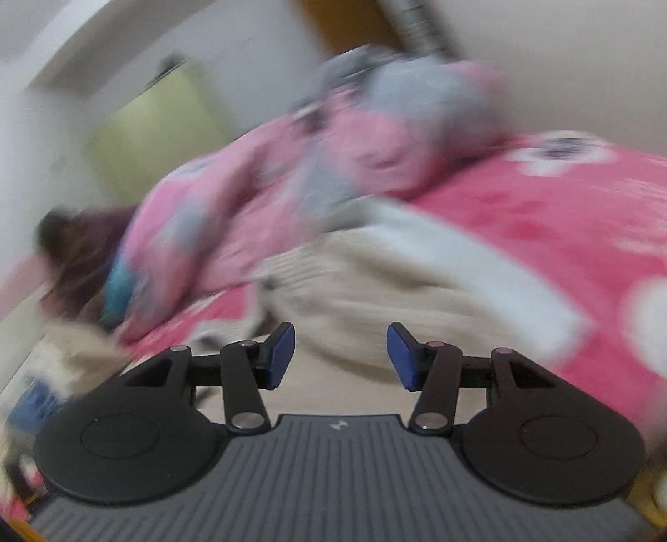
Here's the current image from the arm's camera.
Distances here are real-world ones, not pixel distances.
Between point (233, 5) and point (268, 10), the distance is 0.3 m.
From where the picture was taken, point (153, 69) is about 1.9 m away.
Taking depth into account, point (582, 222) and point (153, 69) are 2.9 m apart.
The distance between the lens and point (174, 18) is 1.7 m.
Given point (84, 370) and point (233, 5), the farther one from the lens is point (233, 5).
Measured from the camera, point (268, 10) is 1.9 m away.
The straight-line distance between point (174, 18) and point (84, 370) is 2.7 m.
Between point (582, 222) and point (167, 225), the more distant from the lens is point (167, 225).
